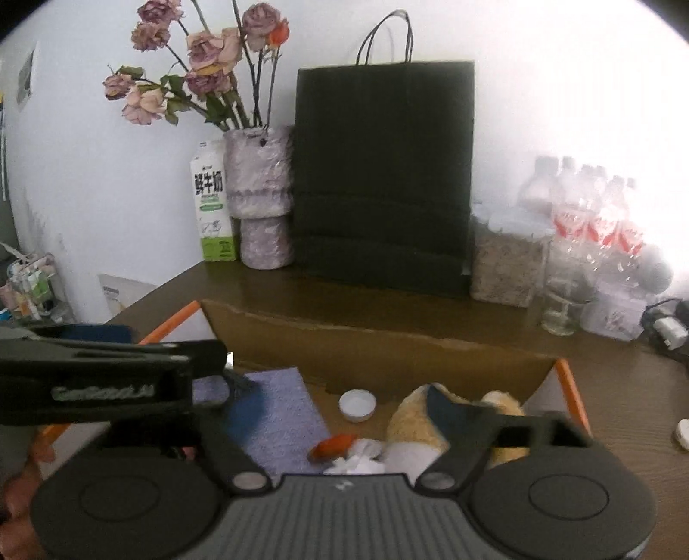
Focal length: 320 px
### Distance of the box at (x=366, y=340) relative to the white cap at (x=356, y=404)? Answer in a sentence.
It's about 6 centimetres.

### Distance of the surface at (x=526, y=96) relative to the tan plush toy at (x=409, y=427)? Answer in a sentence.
It's about 50 centimetres.

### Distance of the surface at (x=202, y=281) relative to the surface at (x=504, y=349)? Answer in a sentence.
It's about 48 centimetres.

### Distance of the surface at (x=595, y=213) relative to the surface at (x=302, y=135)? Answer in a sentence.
It's about 46 centimetres.

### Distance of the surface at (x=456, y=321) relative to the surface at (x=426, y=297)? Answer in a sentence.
It's about 7 centimetres.

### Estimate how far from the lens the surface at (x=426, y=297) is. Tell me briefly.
45 centimetres, roughly.

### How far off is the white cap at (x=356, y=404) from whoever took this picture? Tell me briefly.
Roughly 26 centimetres from the viewpoint.

